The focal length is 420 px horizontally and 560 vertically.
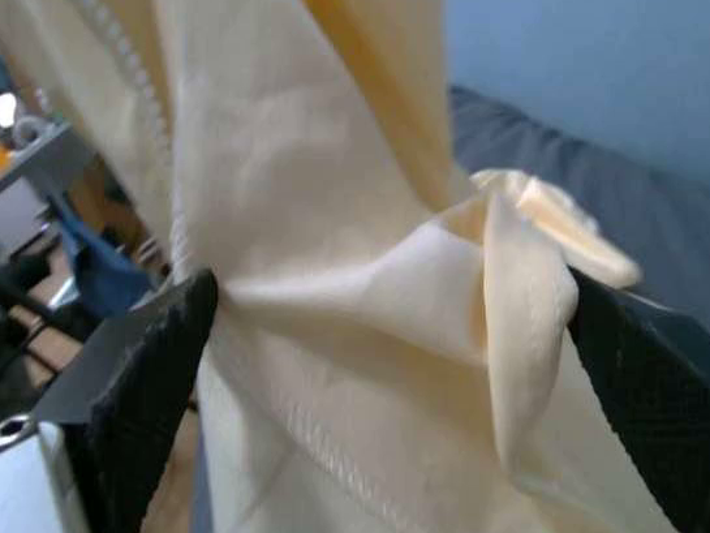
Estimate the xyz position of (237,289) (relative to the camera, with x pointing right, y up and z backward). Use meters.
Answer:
(-0.039, -0.006, -0.139)

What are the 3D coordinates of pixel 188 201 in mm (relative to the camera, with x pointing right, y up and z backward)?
(-53, 16, -135)

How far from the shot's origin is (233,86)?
0.13 meters

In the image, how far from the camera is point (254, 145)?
0.14 meters

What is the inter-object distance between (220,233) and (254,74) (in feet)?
0.13

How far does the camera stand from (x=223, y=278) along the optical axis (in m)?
0.14

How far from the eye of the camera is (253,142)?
0.441ft

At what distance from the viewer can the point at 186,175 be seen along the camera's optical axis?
133 millimetres

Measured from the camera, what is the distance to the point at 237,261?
140 millimetres

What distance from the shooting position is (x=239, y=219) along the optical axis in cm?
13.8

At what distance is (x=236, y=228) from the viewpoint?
138 millimetres

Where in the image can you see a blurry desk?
(16, 168)
